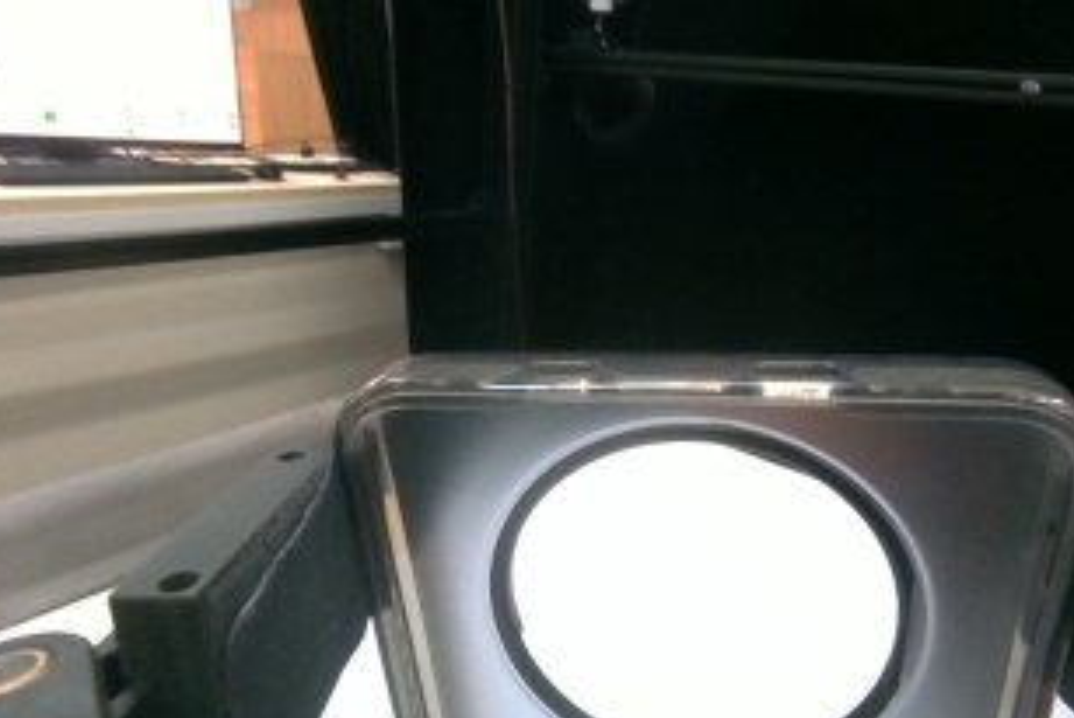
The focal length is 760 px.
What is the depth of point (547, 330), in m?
1.708
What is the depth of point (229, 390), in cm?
162.6
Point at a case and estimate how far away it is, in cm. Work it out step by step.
Position in the image: (523, 516)
Opposite edges: (379, 598), (1072, 598)
Apparent size = 1072 - 379 = 693 px
Physical size ≈ 7.6 cm
Distance from the camera = focal length * physical size / apparent size = 760 * 7.6 / 693 = 8.3 cm
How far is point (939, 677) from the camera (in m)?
0.085
